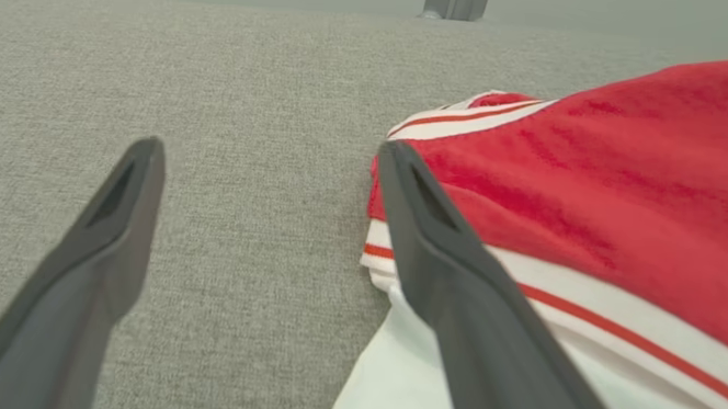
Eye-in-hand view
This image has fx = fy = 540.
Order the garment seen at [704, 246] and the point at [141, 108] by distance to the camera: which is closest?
the garment seen at [704, 246]
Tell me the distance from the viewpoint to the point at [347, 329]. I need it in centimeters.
19.0 centimeters
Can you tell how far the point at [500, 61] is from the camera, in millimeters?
349 millimeters
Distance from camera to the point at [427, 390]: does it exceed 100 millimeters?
yes
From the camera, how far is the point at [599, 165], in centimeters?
21.8 centimeters
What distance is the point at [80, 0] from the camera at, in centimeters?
35.6 centimeters
